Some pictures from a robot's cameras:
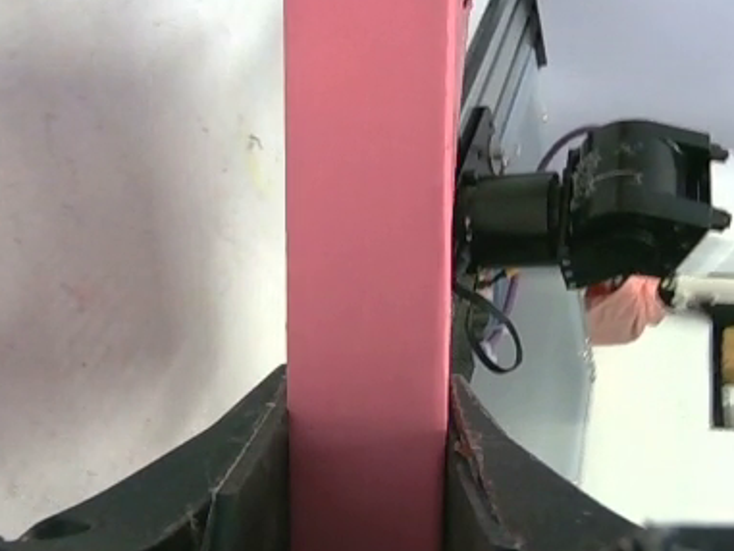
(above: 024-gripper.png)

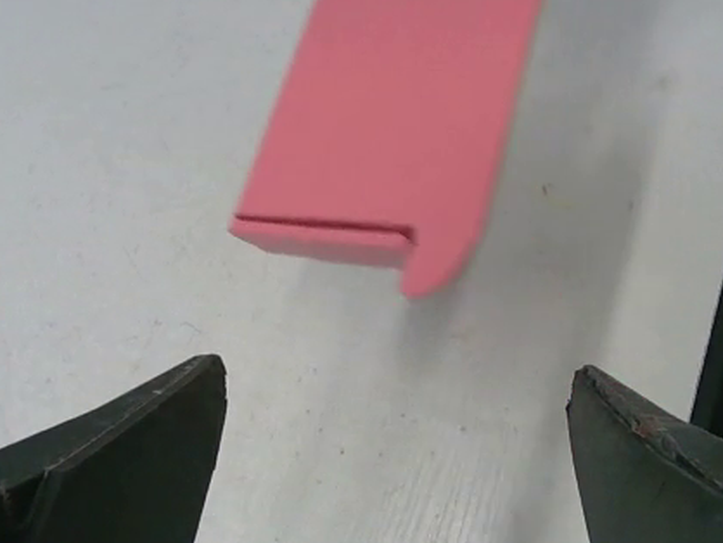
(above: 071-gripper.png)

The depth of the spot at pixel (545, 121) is 411 millimeters.
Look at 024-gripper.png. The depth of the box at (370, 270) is 108 millimeters.
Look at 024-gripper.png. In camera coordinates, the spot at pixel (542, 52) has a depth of 723 millimeters.
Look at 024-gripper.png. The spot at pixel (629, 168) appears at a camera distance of 412 millimeters.
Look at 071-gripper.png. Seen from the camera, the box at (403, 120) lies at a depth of 232 millimeters.
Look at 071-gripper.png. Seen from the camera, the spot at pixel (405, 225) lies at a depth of 214 millimeters.
